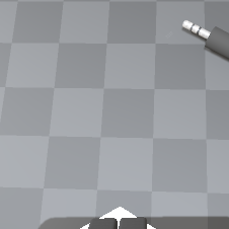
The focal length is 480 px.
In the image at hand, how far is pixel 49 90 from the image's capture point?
0.727 feet

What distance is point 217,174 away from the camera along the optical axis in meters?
0.201

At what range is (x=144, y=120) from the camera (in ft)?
0.697

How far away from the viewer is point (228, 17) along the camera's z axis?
22.4 centimetres

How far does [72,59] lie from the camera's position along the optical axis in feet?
0.740

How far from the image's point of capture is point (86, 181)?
0.206 metres

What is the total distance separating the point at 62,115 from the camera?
0.217 metres

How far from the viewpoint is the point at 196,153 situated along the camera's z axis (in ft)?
0.673
